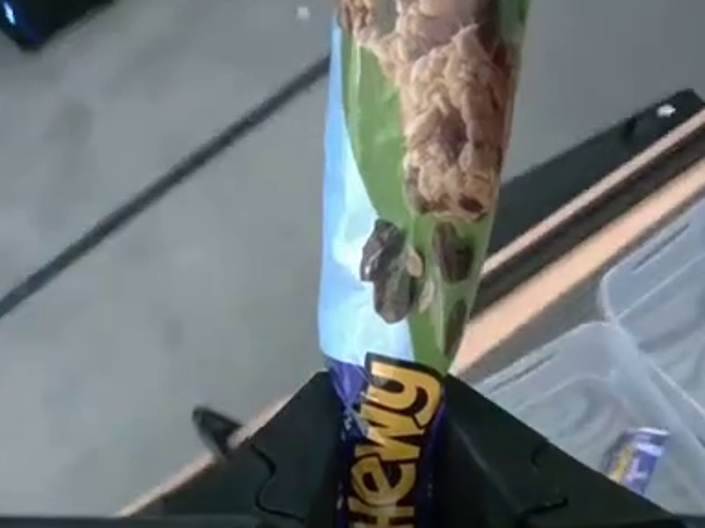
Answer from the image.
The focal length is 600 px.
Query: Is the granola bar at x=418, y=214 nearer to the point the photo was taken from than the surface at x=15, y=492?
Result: Yes.
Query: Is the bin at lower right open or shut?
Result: The bin is open at the top.
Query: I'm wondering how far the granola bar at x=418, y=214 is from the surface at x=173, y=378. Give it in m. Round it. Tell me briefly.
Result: The surface at x=173, y=378 and the granola bar at x=418, y=214 are 1.6 metres apart.
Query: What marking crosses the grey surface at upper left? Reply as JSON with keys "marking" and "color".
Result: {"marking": "diagonal line", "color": "dark"}
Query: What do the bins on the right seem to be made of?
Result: Clear plastic
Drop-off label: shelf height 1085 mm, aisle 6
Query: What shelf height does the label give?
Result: 1085 mm
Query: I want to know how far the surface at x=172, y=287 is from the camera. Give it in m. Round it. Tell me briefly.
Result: Relative to the camera, the surface at x=172, y=287 sits at a depth of 1.7 metres.
